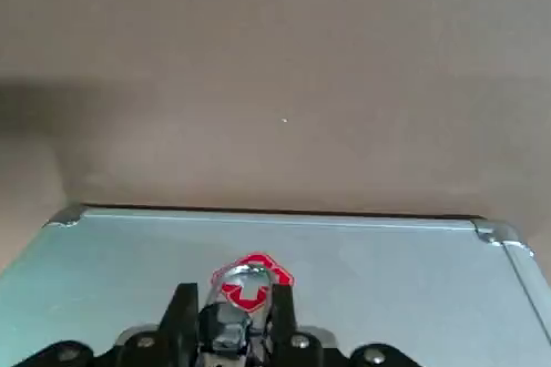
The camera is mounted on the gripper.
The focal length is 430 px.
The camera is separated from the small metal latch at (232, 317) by 5.5 inches.
